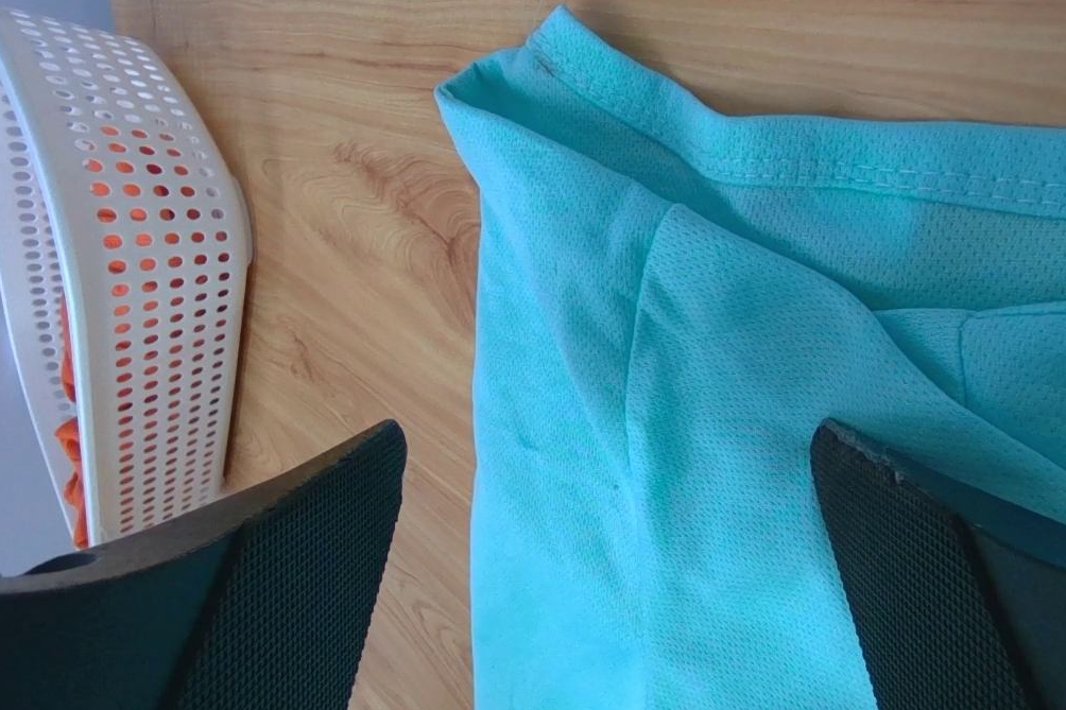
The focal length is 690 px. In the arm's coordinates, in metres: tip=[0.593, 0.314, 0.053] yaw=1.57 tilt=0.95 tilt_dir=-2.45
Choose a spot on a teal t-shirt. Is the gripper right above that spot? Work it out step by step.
Teal t-shirt: at (1004, 292)
Where the gripper would land: (645, 407)
Offset right in the picture ≈ 0.068 m
Offset up in the picture ≈ 0.031 m
Picture right, in the arm's axes = (cos(yaw), sin(yaw)) = (cos(1.57), sin(1.57)) = (0.001, 1.000)
Picture up, in the arm's axes = (-sin(yaw), cos(yaw)) = (-1.000, 0.001)
Move = offset right × picture right + offset up × picture up = 0.068 × (0.001, 1.000) + 0.031 × (-1.000, 0.001) = (-0.031, 0.068) m
Goal = tip + move = (0.593, 0.314) + (-0.031, 0.068) = (0.562, 0.382) m
Distance to move = √((-0.031)² + 0.068²) = 0.075 m
Lined up (within 0.02 m)? 0.075 ≥ 0.02, so no
